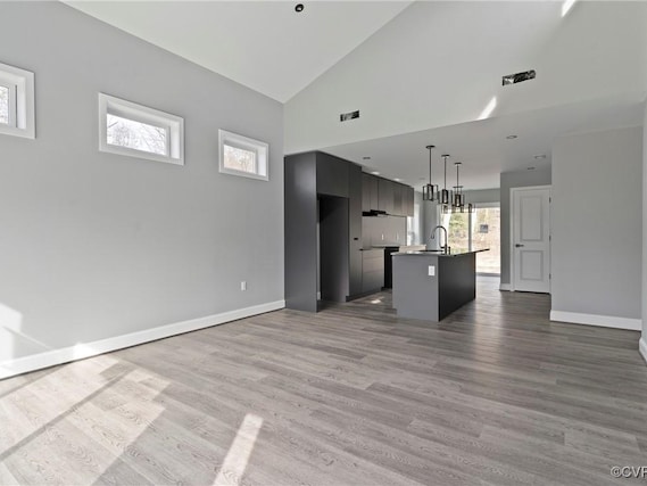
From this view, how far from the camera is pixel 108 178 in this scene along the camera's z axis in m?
3.62

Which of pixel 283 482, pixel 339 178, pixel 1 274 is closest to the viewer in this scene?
pixel 283 482

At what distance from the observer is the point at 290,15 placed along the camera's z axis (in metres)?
4.29

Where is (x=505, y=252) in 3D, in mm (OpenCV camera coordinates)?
(3857, 193, 7590)

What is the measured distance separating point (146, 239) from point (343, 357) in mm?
2518

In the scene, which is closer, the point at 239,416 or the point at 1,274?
the point at 239,416

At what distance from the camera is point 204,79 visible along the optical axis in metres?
4.58

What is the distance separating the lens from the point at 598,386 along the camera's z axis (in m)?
2.71

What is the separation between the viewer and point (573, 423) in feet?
7.07

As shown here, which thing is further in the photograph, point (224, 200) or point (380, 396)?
point (224, 200)

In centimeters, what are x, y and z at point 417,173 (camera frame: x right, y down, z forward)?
(201, -148, 761)

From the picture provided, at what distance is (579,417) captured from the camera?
2.24 meters

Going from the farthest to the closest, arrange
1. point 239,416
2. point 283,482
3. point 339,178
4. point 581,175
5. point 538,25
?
point 339,178 → point 581,175 → point 538,25 → point 239,416 → point 283,482

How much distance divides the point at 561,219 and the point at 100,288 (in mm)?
5612

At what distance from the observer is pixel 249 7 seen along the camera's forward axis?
401 cm

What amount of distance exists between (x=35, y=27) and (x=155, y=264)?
7.95ft

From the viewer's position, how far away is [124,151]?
374cm

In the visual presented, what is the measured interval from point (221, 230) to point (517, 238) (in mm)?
6034

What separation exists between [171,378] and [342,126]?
156 inches

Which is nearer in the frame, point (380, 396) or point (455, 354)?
point (380, 396)

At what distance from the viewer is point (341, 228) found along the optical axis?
642 centimetres

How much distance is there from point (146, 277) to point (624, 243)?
573 centimetres

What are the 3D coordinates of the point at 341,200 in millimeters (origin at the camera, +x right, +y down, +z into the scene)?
(325, -761, 6428)
